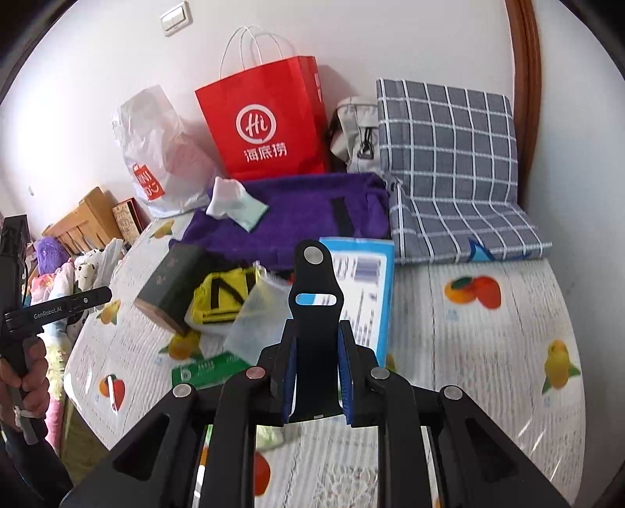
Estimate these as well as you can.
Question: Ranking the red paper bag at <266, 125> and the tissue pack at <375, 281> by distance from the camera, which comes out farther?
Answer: the red paper bag

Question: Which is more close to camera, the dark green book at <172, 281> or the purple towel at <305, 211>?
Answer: the dark green book

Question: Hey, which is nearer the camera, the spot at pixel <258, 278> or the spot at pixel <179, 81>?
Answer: the spot at pixel <258, 278>

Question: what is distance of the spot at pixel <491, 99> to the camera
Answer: 266 mm

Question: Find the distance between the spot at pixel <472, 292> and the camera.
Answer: 258 mm

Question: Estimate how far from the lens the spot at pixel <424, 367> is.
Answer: 215 mm

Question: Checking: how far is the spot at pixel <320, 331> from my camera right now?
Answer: 105 mm

